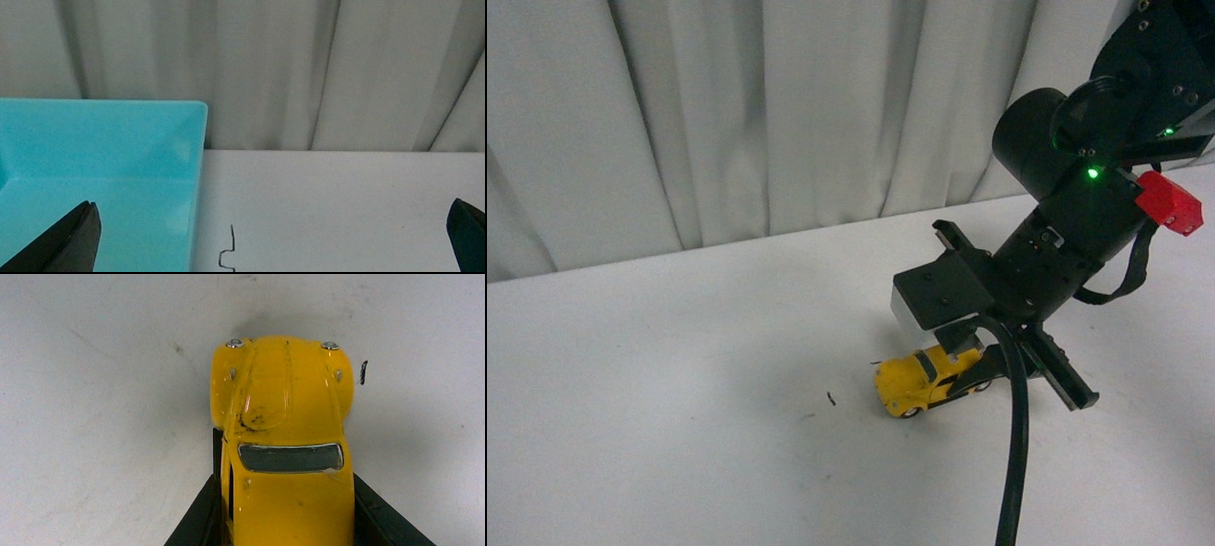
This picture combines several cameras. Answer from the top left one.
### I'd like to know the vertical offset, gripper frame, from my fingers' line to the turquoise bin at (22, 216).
Jog 24.4 centimetres down.

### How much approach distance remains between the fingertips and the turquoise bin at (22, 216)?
25.4 centimetres more.

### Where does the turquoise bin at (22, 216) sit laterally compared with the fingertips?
Roughly 22.0 centimetres to the left for the turquoise bin at (22, 216).

